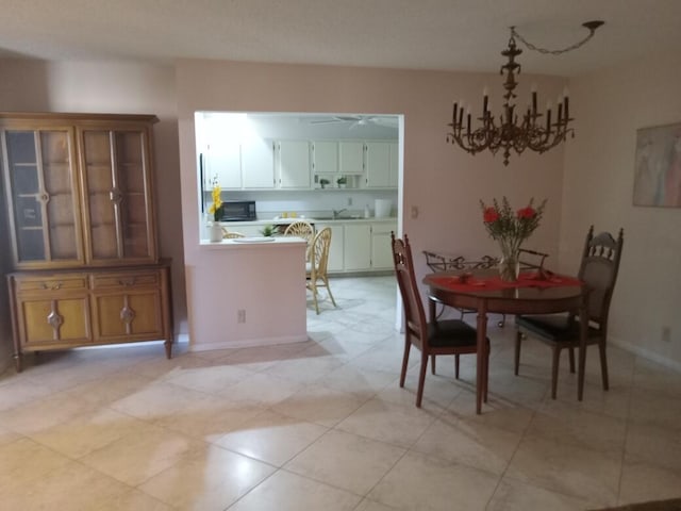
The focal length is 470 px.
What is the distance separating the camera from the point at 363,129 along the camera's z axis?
24.5 feet

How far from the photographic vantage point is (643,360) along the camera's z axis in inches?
149

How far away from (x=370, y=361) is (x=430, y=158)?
6.35 ft

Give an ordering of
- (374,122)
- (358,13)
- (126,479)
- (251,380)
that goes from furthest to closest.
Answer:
(374,122) > (251,380) > (358,13) > (126,479)

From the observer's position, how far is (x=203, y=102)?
12.6ft

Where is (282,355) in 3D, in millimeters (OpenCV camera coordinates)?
(-488, 837, 3947)

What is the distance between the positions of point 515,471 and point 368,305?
3.44m

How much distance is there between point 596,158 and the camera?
14.0 ft

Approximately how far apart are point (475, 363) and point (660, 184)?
1.99 metres

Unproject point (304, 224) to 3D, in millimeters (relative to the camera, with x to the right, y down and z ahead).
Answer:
(-479, -422, 6305)

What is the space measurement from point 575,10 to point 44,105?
13.2ft

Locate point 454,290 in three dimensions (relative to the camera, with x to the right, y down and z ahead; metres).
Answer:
(0.71, 0.21, 2.90)

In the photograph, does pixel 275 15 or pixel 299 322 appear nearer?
pixel 275 15

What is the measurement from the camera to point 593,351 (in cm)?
393

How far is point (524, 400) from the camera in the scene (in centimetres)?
306

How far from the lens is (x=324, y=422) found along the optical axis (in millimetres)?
2809

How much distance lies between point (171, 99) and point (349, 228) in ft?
11.7

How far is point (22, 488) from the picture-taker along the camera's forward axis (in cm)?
220

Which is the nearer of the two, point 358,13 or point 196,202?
point 358,13

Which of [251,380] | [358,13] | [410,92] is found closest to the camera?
[358,13]

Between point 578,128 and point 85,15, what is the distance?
162 inches

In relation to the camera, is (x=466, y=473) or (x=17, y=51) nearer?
(x=466, y=473)

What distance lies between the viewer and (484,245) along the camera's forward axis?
458 centimetres
